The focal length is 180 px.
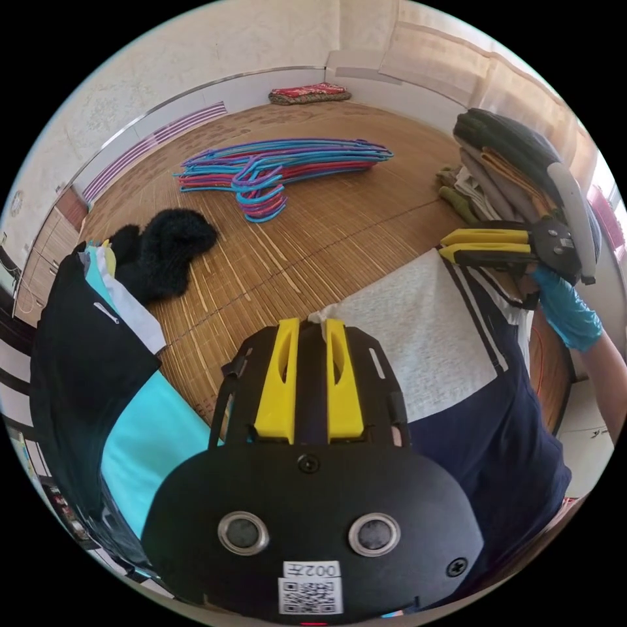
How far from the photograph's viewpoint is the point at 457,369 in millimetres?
170

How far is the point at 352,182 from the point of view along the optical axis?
311 millimetres

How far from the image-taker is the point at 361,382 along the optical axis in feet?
0.257

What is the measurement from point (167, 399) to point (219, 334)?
9.9 centimetres

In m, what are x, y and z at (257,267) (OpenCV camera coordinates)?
(-0.078, -0.069, 0.231)

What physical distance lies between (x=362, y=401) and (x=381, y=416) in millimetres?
10

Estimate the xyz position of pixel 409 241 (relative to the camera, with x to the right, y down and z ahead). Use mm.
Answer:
(143, -120, 251)

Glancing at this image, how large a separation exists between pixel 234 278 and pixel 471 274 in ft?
1.126

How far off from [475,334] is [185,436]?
356 mm

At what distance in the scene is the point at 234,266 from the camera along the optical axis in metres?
0.233

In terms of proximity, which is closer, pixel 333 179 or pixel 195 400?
pixel 195 400

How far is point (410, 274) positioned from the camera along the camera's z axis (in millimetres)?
210

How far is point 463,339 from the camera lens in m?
0.181

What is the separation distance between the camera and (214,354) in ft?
0.625

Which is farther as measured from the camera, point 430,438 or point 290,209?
point 290,209

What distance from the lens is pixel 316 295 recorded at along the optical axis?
21.5cm

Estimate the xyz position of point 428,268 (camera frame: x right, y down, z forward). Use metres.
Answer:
(0.150, -0.068, 0.215)

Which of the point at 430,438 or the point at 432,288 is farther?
the point at 432,288

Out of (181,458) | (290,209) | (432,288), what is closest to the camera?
(181,458)

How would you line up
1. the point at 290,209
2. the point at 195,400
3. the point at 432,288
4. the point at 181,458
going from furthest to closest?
the point at 290,209, the point at 432,288, the point at 195,400, the point at 181,458

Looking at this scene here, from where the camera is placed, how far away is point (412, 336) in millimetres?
182

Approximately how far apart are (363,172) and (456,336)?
0.388m

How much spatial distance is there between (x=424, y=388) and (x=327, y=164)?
0.401 meters
